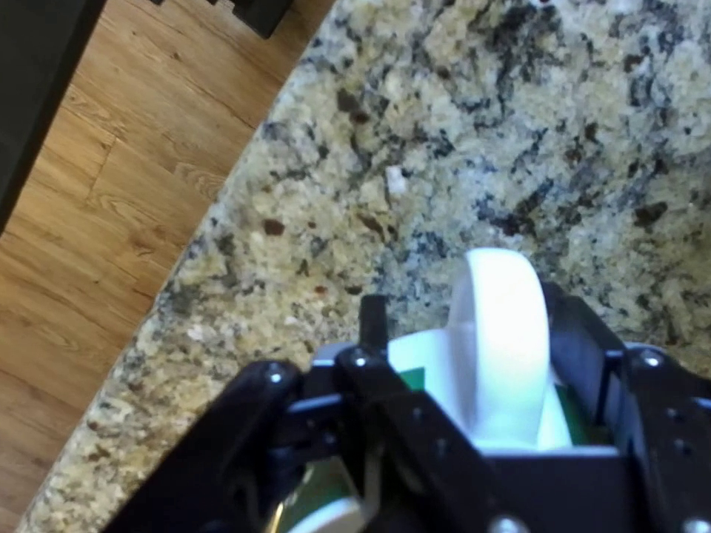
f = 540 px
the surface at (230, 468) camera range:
9.6 cm.
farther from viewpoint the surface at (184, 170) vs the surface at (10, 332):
The surface at (10, 332).
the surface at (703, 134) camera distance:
16.7 cm.
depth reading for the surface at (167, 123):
109.6 cm.
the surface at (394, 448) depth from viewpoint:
8.8 cm.
